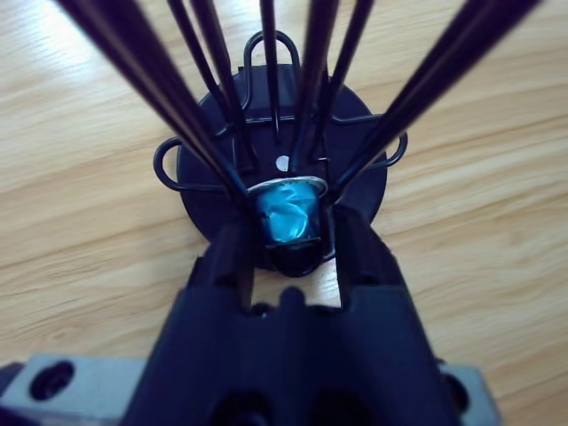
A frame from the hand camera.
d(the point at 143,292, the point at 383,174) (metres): 0.143
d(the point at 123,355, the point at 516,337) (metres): 0.213
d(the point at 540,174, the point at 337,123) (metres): 0.126
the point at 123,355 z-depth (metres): 0.135
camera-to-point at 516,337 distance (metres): 0.144
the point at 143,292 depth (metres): 0.138
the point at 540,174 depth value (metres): 0.153
